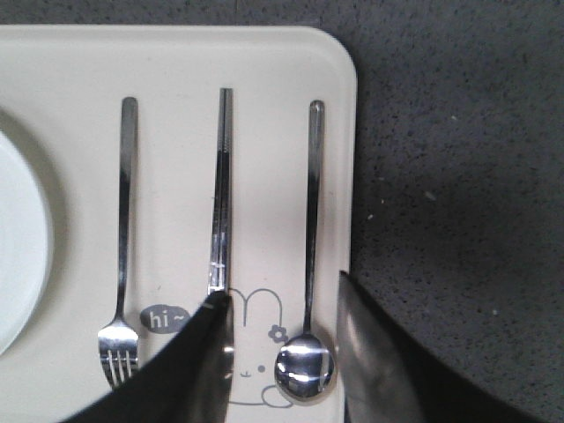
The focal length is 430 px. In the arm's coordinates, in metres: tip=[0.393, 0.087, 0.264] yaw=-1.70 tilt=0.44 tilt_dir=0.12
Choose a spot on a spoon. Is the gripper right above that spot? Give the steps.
Spoon: at (304, 367)
Where the gripper would land: (318, 270)
Offset right in the image ≈ -0.010 m
Offset up in the image ≈ -0.057 m
Image right, in the arm's axes = (cos(yaw), sin(yaw)) = (cos(-1.70), sin(-1.70)) = (-0.129, -0.992)
Image up, in the arm's axes = (-sin(yaw), cos(yaw)) = (0.992, -0.129)
Move = offset right × image right + offset up × image up = -0.010 × (-0.129, -0.992) + (-0.057) × (0.992, -0.129) = (-0.055, 0.017) m
Goal = tip + move = (0.393, 0.087) + (-0.055, 0.017) = (0.338, 0.104) m
Distance to move = √((-0.055)² + 0.017²) = 0.058 m
Lined up (within 0.02 m)? 0.058 ≥ 0.02, so no
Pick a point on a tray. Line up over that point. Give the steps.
Tray: at (67, 77)
Where the gripper would land: (318, 270)
Offset right in the image ≈ -0.155 m
Offset up in the image ≈ 0.126 m
Image right, in the arm's axes = (cos(yaw), sin(yaw)) = (cos(-1.70), sin(-1.70)) = (-0.129, -0.992)
Image up, in the arm's axes = (-sin(yaw), cos(yaw)) = (0.992, -0.129)
Move = offset right × image right + offset up × image up = -0.155 × (-0.129, -0.992) + 0.126 × (0.992, -0.129) = (0.145, 0.138) m
Goal = tip + move = (0.393, 0.087) + (0.145, 0.138) = (0.538, 0.225) m
Distance to move = √(0.145² + 0.138²) = 0.200 m
Already lined up (within 0.02 m)? 0.200 ≥ 0.02, so no
